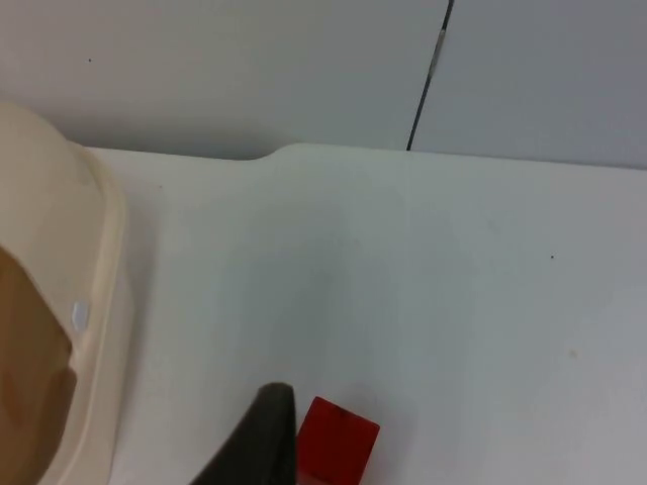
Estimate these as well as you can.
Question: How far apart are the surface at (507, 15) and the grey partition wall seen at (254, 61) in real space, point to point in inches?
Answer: 7.9

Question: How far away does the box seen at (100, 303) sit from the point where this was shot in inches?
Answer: 14.0

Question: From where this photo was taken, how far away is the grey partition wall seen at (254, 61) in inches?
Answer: 20.0

